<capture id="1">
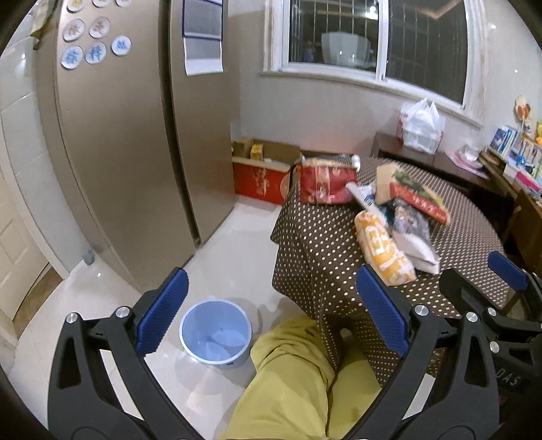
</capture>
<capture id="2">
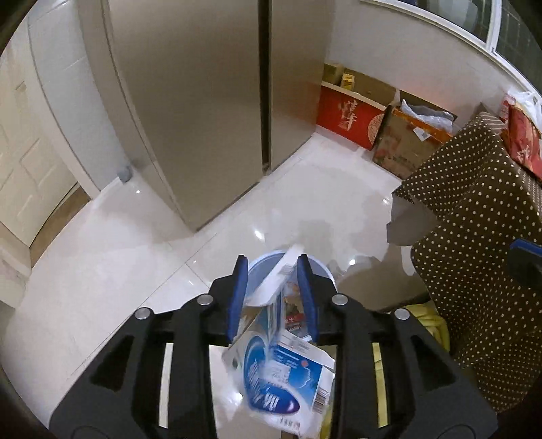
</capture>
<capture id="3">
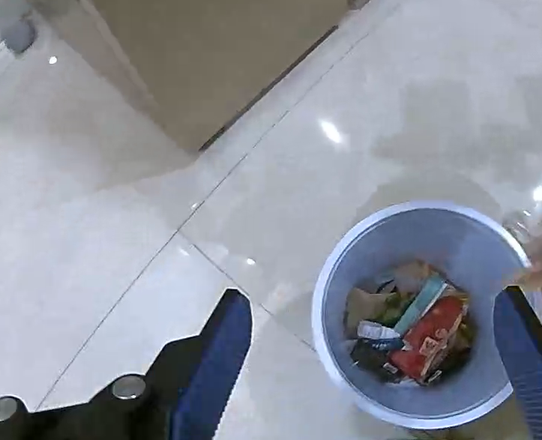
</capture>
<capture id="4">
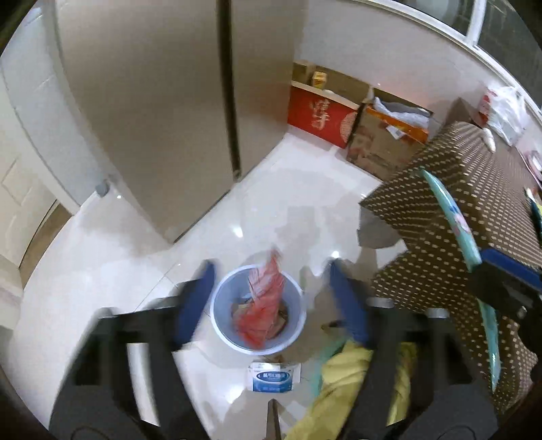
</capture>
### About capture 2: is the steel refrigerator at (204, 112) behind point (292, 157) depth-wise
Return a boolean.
False

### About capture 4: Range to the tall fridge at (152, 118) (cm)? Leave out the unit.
44

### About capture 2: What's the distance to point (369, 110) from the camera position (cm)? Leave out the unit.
99

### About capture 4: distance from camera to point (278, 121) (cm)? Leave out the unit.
105

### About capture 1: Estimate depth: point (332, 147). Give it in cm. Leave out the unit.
138

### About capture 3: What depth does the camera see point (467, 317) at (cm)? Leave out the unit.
62

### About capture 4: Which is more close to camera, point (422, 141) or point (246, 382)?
point (246, 382)

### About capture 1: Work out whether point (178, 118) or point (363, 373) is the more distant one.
point (178, 118)

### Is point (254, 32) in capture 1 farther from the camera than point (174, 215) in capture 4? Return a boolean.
True

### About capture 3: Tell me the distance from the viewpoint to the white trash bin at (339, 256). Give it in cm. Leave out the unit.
48

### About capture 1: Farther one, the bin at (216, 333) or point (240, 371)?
bin at (216, 333)

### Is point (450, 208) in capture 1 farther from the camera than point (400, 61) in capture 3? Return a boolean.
False

